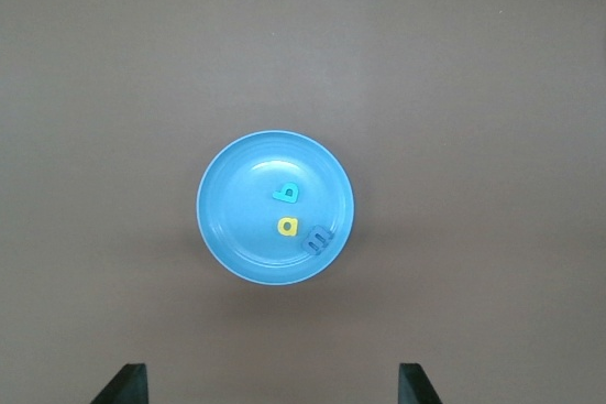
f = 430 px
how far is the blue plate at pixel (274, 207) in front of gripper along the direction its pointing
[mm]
Measured along the approach axis, the fingertips are short of the blue plate at pixel (274, 207) by 396mm.
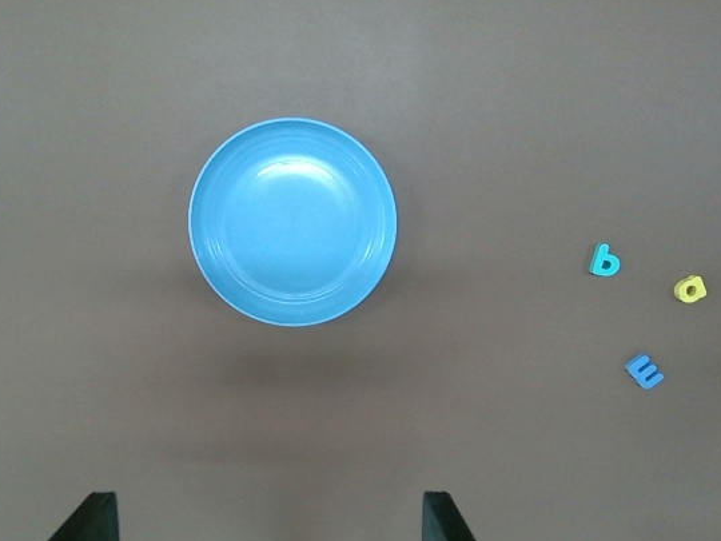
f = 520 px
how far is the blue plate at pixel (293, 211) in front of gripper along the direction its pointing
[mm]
Measured along the approach axis, the fingertips are short of the blue plate at pixel (293, 211) by 354mm.
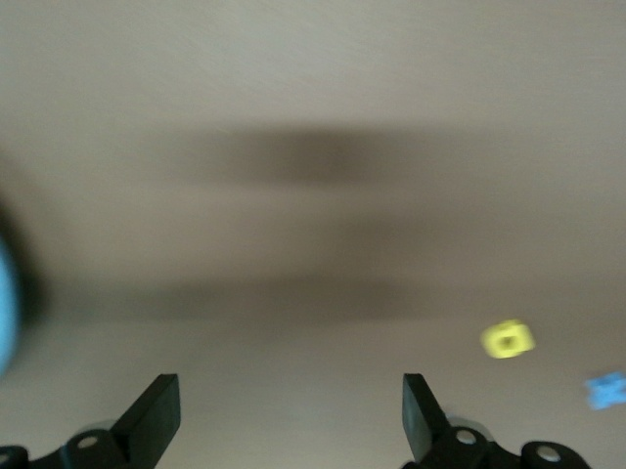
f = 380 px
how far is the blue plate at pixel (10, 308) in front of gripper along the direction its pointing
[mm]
Measured along the approach axis, the fingertips are short of the blue plate at pixel (10, 308) by 51mm.
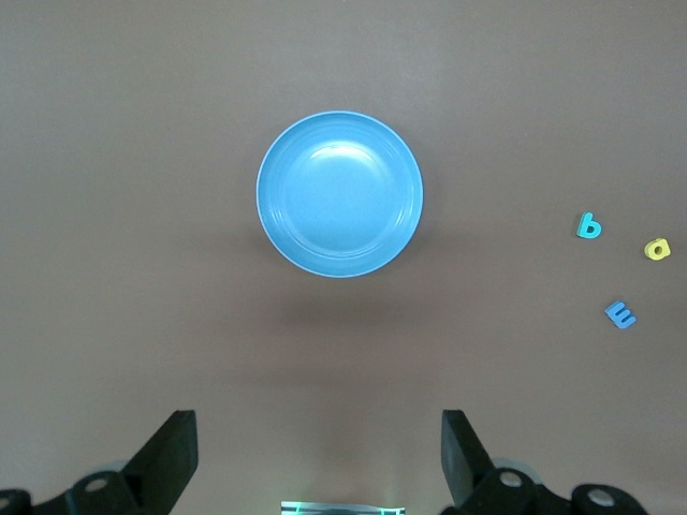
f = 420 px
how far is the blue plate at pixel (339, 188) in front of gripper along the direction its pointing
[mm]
Measured along the approach axis, the fingertips are short of the blue plate at pixel (339, 188) by 356mm.
